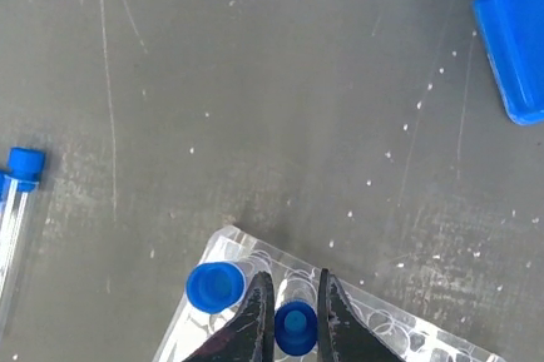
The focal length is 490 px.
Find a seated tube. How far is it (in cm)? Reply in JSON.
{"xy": [216, 284], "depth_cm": 12.1}
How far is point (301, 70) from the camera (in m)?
0.21
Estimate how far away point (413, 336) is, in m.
0.21
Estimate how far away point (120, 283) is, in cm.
21.4
